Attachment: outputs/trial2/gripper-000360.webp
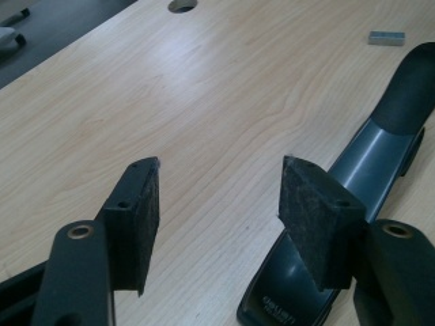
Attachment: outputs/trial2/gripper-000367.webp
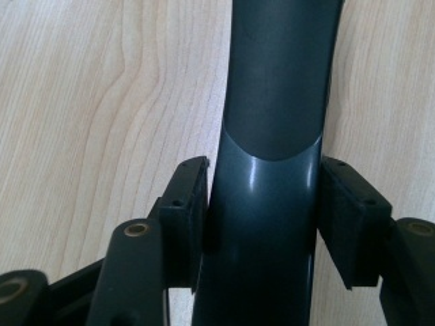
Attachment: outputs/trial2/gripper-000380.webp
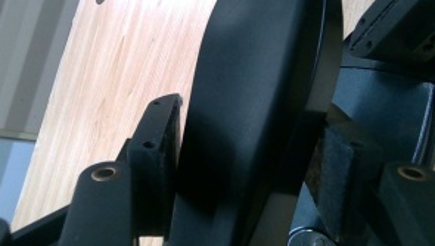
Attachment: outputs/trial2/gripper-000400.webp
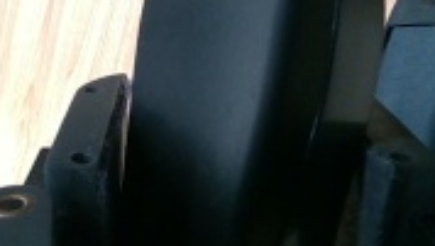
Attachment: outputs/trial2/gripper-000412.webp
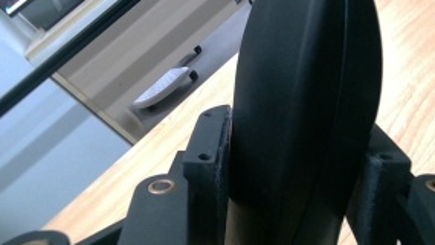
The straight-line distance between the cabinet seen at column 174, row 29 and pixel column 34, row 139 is 74.0 centimetres.
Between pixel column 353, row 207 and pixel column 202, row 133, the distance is 4.4 centimetres.
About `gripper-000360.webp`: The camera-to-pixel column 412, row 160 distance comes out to 27.4 centimetres.
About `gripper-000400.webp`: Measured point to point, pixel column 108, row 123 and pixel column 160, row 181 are 1.4 centimetres apart.
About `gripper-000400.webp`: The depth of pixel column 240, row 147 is 6.9 centimetres.
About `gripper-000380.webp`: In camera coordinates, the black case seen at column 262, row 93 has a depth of 6.8 centimetres.
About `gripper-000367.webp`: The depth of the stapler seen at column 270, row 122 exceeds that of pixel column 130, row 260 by 2.6 centimetres.
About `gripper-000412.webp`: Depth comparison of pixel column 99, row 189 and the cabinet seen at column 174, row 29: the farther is the cabinet seen at column 174, row 29.
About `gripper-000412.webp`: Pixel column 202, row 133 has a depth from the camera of 9.0 centimetres.
